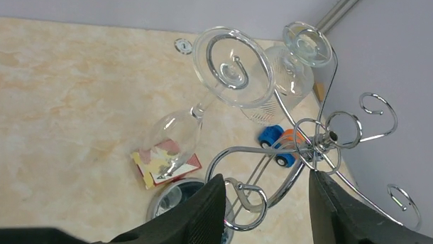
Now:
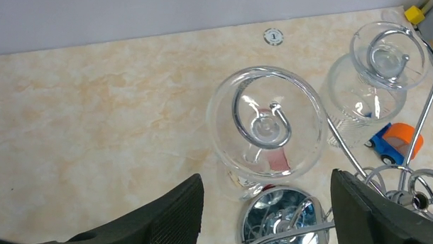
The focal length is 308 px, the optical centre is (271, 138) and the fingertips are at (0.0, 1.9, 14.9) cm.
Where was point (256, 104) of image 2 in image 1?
[223, 56]
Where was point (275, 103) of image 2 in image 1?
[237, 57]
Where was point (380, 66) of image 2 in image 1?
[302, 50]
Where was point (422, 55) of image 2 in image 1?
[328, 47]
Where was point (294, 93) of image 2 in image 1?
[249, 54]
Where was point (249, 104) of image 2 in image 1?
[219, 55]
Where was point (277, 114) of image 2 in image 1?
[238, 65]
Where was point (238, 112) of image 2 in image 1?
[211, 57]
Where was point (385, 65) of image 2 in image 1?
[304, 49]
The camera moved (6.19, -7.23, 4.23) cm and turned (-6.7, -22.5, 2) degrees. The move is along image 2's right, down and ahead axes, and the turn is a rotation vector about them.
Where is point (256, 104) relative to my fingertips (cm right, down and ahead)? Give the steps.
In image 1: (223, 56)
Lens distortion: small
Corrected for the turn = (223, 56) rotated by (6.7, 22.5, -2) degrees = (343, 14)
Shift in y = 14 - 104 = -90 px
Pixels from centre = 14 - 138 = -124 px
Depth = (focal length · move down - pixels from centre · move ahead) / shift = (308 · (-7.23) - (-124) · 4.23) / (-90) = (-2226.84 - (-524.52)) / (-90) = -1702.32 / (-90) = 18.9 cm
Right of the camera = (x - centre x) · depth / focal length = (256 - 271) · 18.9 / 308 = -0.9 cm
Down from the camera = (y - centre y) · depth / focal length = (104 - 138) · 18.9 / 308 = -2.1 cm
Offset = (right, down, depth) - fingertips = (-0.9, -2.1, 18.9) - (0.0, 1.9, 14.9) = (-0.9, -4.0, 4.0) cm
Would closing now pinch that exact spot? no
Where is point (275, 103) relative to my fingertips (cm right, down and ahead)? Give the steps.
In image 1: (237, 57)
Lens distortion: small
Corrected for the turn = (237, 57) rotated by (6.7, 22.5, -2) degrees = (358, 12)
Shift in y = 12 - 103 = -91 px
Pixels from centre = 12 - 138 = -126 px
Depth = (focal length · move down - pixels from centre · move ahead) / shift = (308 · (-7.23) - (-126) · 4.23) / (-91) = (-2226.84 - (-532.98)) / (-91) = -1693.86 / (-91) = 18.6 cm
Right of the camera = (x - centre x) · depth / focal length = (275 - 271) · 18.6 / 308 = 0.2 cm
Down from the camera = (y - centre y) · depth / focal length = (103 - 138) · 18.6 / 308 = -2.1 cm
Offset = (right, down, depth) - fingertips = (0.2, -2.1, 18.6) - (0.0, 1.9, 14.9) = (0.2, -4.0, 3.7) cm
Would closing now pinch that exact spot? no
